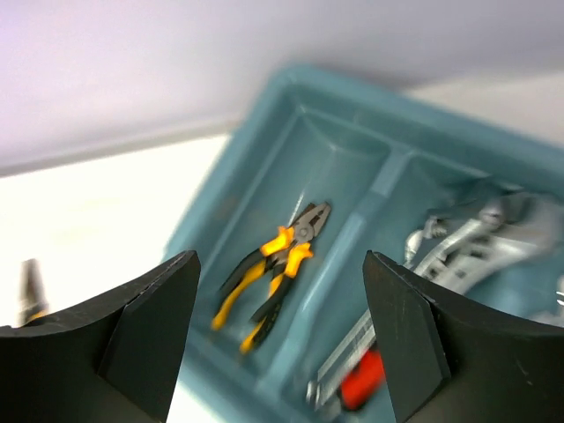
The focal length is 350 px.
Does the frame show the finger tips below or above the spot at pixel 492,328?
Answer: above
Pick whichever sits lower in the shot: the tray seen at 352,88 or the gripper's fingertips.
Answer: the gripper's fingertips
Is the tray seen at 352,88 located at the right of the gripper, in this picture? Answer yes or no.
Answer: yes
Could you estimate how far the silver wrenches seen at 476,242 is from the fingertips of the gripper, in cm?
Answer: 21.0 cm
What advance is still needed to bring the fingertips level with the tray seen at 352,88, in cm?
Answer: 21.2 cm
